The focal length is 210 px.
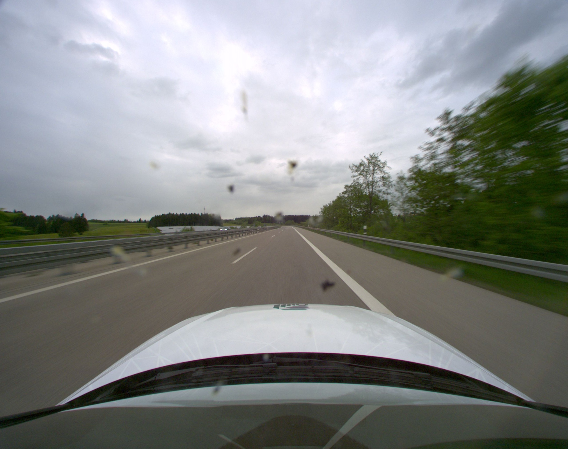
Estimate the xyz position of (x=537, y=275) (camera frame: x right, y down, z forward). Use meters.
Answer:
(4.98, 1.03, 4.24)

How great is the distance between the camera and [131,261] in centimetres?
946

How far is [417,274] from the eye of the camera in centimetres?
640

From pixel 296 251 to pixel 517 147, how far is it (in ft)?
32.7

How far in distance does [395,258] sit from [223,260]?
754 centimetres

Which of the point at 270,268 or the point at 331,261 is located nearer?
the point at 270,268

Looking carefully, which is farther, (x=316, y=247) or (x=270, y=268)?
(x=316, y=247)

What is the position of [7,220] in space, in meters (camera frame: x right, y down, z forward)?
(-30.64, -0.30, 23.27)

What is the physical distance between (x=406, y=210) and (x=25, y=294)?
794 inches

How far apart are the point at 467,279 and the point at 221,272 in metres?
7.17

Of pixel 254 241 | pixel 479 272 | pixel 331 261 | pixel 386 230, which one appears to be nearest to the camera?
pixel 479 272

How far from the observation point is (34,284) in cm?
560

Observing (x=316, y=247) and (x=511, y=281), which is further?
(x=316, y=247)

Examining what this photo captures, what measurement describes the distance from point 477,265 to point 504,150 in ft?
20.9

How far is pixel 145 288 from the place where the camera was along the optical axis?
17.0 feet

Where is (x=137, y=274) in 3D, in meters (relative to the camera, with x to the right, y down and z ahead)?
(-4.81, 1.61, 6.82)

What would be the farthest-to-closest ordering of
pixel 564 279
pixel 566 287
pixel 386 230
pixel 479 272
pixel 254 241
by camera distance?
pixel 386 230 → pixel 254 241 → pixel 479 272 → pixel 566 287 → pixel 564 279

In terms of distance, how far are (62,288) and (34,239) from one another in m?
21.1

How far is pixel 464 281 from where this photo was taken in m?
5.73

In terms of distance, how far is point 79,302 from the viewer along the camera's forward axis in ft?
14.0

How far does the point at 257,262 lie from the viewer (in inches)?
346

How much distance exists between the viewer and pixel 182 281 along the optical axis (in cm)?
582

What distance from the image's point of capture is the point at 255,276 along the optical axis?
632cm
